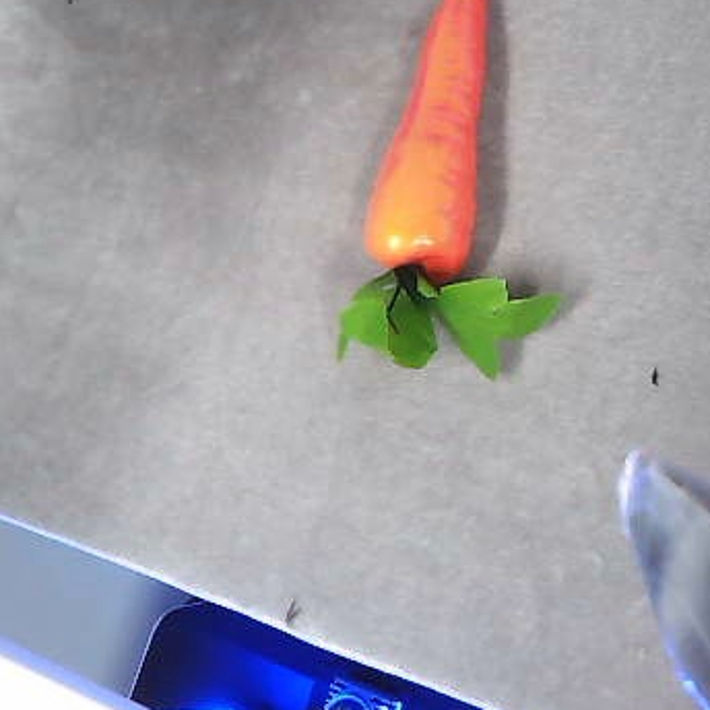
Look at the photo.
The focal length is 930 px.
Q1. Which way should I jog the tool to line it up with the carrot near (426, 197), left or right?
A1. right

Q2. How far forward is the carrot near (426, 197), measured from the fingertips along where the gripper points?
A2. 222 millimetres

